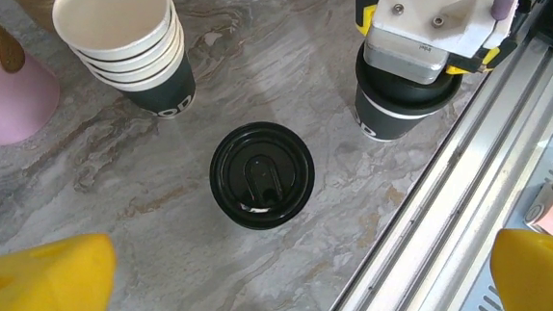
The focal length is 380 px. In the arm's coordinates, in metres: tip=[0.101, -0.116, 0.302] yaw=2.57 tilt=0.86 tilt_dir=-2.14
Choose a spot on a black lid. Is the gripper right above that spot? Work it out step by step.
Black lid: at (262, 168)
Going straight down, the gripper lands at: (301, 269)
Error right in the picture ≈ -0.036 m
Error up in the picture ≈ 0.083 m
Picture right, in the arm's axes = (cos(yaw), sin(yaw)) = (cos(2.57), sin(2.57)) = (-0.841, 0.541)
Picture up, in the arm's axes = (-sin(yaw), cos(yaw)) = (-0.541, -0.841)
Move = error right · picture right + error up · picture up = -0.036 · (-0.841, 0.541) + 0.083 · (-0.541, -0.841) = (-0.015, -0.089) m
Goal = tip + move = (0.101, -0.116) + (-0.015, -0.089) = (0.086, -0.205) m
Distance to move = √((-0.015)² + (-0.089)²) = 0.090 m
Lined up (within 0.02 m)? 0.090 ≥ 0.02, so no
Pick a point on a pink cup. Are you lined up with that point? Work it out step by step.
Pink cup: at (19, 87)
Going straight down, the gripper lands at: (301, 269)
Error right in the picture ≈ -0.279 m
Error up in the picture ≈ 0.163 m
Picture right, in the arm's axes = (cos(yaw), sin(yaw)) = (cos(2.57), sin(2.57)) = (-0.841, 0.541)
Picture up, in the arm's axes = (-sin(yaw), cos(yaw)) = (-0.541, -0.841)
Move = error right · picture right + error up · picture up = -0.279 · (-0.841, 0.541) + 0.163 · (-0.541, -0.841) = (0.146, -0.288) m
Goal = tip + move = (0.101, -0.116) + (0.146, -0.288) = (0.247, -0.404) m
Distance to move = √(0.146² + (-0.288)²) = 0.323 m
Lined up (within 0.02 m)? 0.323 ≥ 0.02, so no
